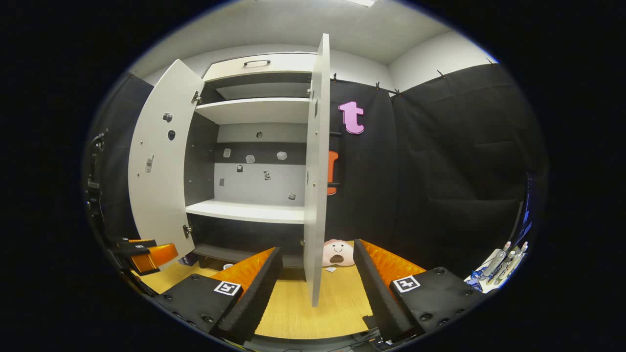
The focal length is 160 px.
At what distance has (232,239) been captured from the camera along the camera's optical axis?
625 mm

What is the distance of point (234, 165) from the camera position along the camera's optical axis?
0.737m

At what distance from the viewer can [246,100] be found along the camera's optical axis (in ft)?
1.537

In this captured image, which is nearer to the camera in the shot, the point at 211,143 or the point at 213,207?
the point at 213,207

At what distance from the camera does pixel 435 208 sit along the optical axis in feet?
2.426

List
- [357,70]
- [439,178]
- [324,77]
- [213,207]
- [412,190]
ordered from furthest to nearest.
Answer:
[357,70] → [412,190] → [439,178] → [213,207] → [324,77]

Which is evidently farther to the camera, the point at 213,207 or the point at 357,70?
the point at 357,70

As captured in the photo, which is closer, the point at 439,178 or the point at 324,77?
the point at 324,77

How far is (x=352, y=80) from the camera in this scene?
1100 mm

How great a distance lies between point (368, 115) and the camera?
97.9 cm

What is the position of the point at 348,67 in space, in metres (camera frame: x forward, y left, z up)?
(1.147, -0.353, 1.302)

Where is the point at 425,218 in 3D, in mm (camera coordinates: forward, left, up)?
(793, -729, -285)

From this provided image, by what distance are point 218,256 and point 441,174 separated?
1235 millimetres

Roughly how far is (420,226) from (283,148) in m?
1.023

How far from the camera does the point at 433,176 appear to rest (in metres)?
0.763

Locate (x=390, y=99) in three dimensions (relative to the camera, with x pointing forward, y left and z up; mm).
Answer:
(1002, -629, 758)

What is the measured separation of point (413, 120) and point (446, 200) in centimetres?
66.2

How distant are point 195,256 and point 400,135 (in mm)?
1517

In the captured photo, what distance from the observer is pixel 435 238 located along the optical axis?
2.278 ft

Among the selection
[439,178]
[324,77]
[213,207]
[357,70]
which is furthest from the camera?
[357,70]

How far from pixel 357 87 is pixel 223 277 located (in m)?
1.345

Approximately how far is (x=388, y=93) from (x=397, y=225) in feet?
3.975

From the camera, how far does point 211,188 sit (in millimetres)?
682
